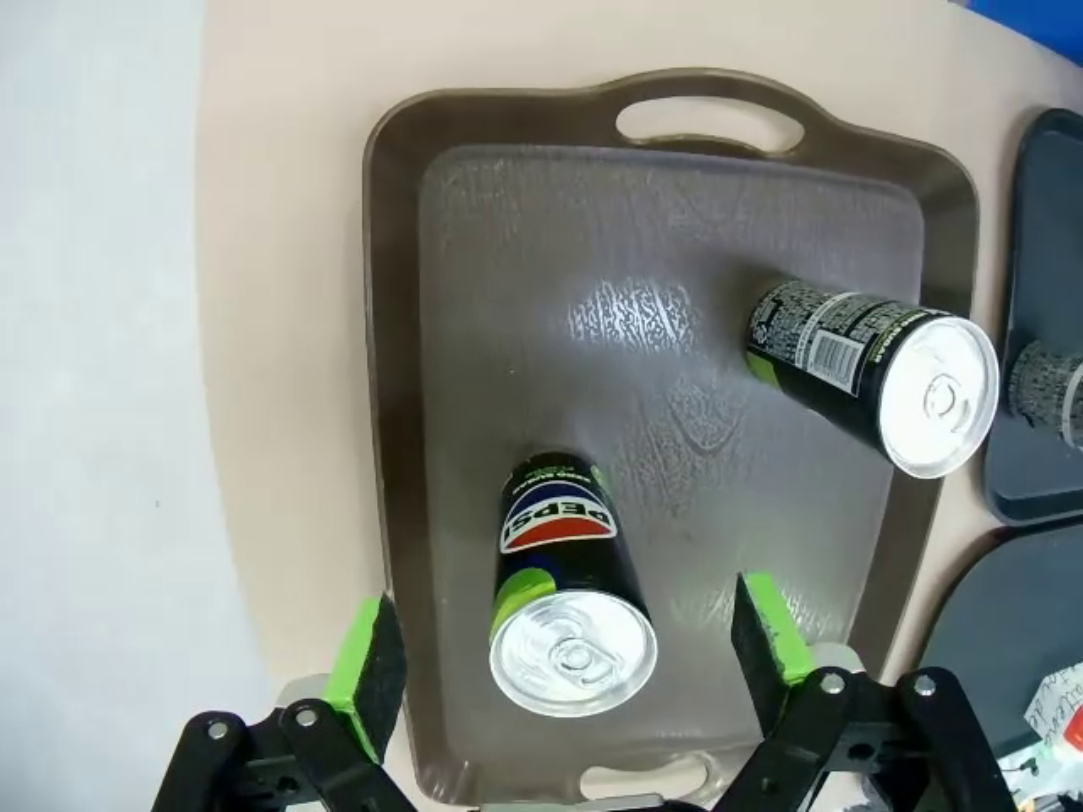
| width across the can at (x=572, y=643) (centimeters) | 4.5 |
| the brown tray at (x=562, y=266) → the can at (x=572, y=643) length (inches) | 6.2 |
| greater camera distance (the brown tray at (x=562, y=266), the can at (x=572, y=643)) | brown tray |
